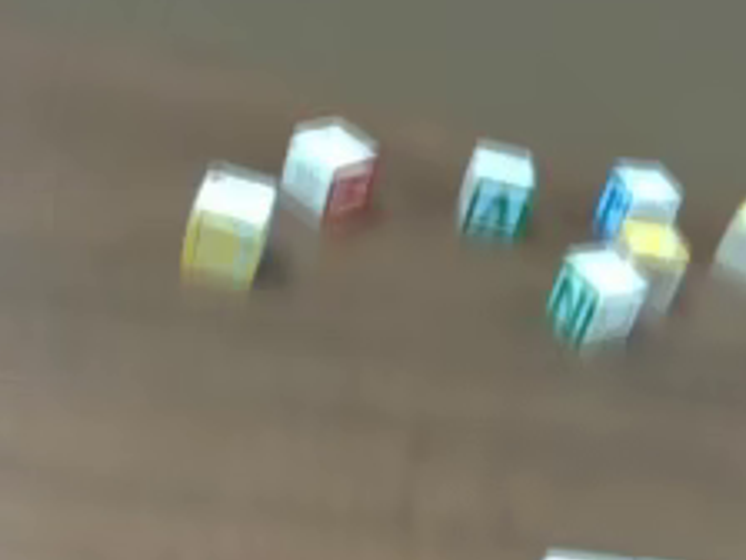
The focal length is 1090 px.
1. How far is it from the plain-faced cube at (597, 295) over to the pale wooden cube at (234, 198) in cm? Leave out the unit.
15.8
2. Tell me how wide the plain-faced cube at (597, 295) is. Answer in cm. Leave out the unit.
3.7
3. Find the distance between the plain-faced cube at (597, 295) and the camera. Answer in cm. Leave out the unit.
46.6
